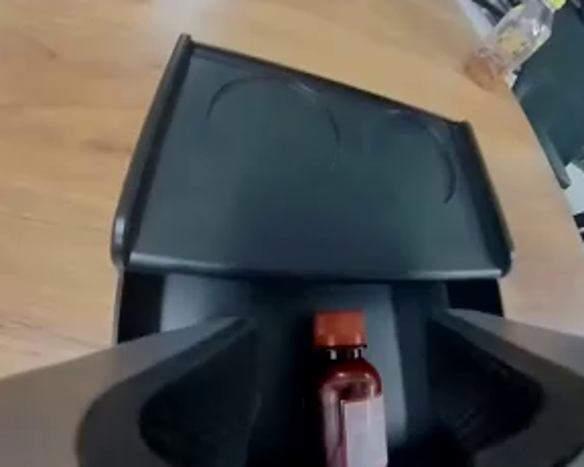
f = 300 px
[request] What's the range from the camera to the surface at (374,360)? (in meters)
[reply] 0.208 m
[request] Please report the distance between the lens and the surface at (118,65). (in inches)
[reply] 9.1 in
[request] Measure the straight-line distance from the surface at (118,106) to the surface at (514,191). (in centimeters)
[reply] 46.3 cm
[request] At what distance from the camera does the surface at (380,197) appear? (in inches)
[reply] 7.2 in
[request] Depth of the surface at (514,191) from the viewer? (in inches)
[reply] 13.7 in
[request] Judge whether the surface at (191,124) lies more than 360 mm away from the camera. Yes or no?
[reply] No
